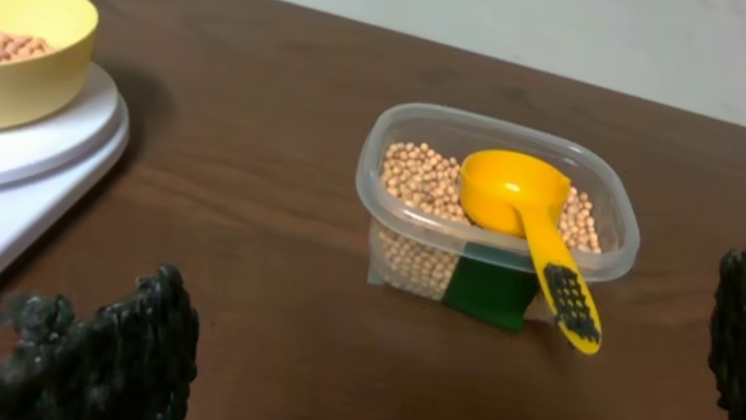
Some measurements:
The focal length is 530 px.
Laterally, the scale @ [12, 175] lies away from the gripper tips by 9 in to the left.
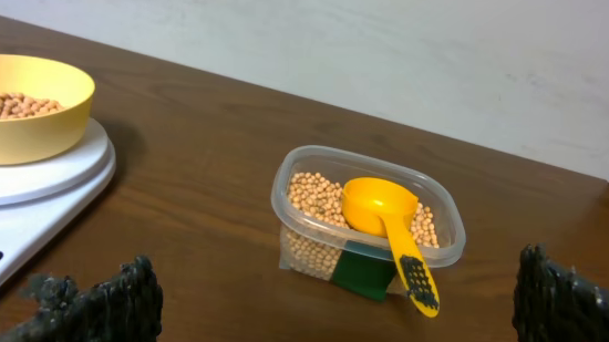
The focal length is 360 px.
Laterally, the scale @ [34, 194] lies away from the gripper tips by 9 in to the left.
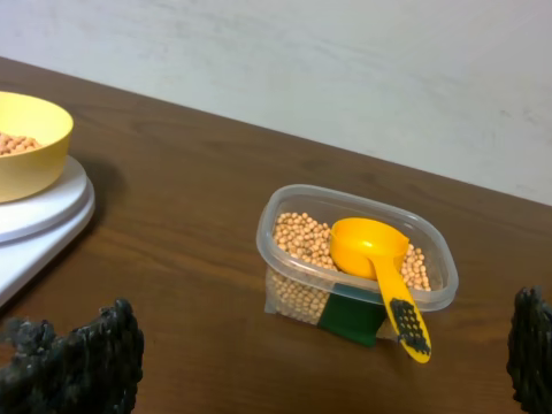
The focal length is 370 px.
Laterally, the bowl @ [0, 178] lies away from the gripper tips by 9 in to the left.
